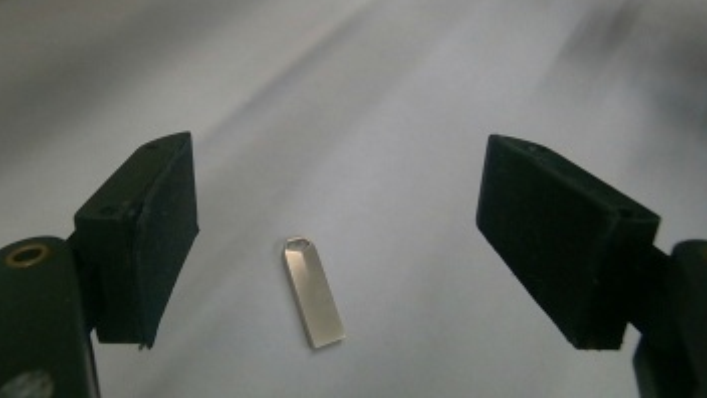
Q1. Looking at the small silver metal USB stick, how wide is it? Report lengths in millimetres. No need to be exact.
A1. 13

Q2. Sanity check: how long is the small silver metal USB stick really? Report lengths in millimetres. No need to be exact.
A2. 39

